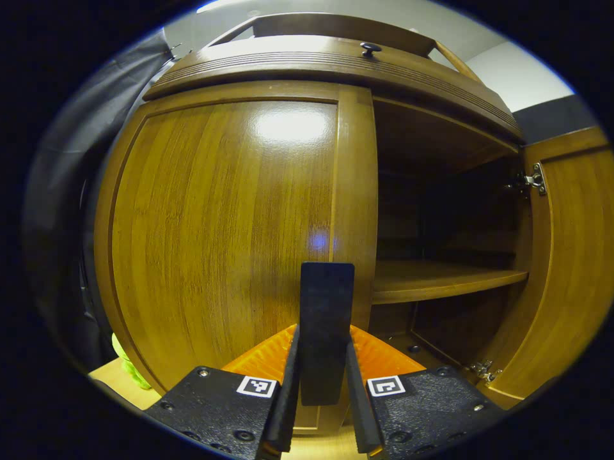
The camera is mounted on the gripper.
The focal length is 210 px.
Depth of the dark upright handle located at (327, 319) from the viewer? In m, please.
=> Approximately 0.098 meters.
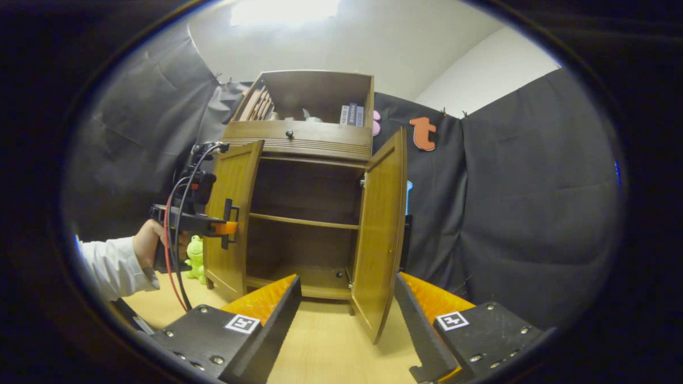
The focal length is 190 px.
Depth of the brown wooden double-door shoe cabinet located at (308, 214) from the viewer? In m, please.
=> Approximately 0.823 meters.
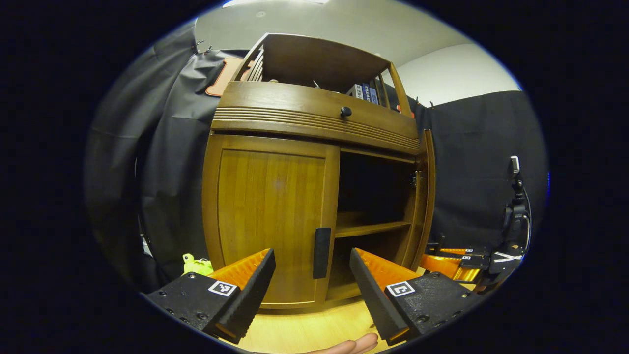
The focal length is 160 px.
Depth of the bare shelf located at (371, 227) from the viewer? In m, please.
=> Approximately 0.366 meters.
